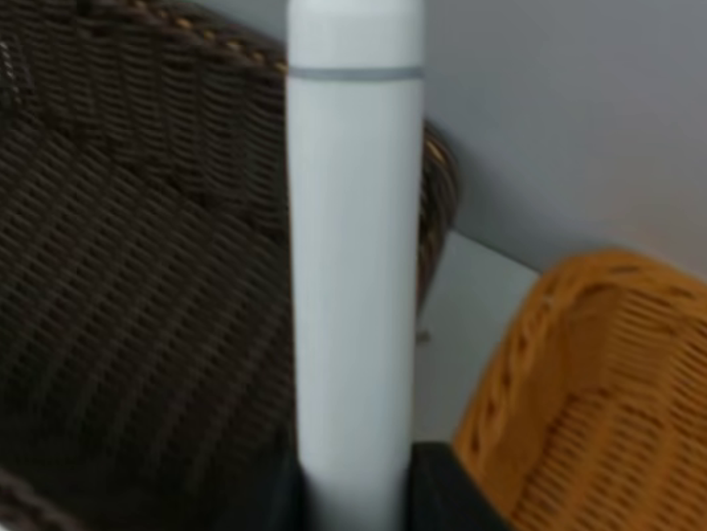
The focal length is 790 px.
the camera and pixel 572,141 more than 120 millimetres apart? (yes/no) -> Yes
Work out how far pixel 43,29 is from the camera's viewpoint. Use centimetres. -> 35 centimetres
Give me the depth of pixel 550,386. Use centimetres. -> 32 centimetres
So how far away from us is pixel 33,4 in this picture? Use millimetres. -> 344 millimetres
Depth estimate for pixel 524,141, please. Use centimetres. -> 30 centimetres
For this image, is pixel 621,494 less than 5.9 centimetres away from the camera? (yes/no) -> No
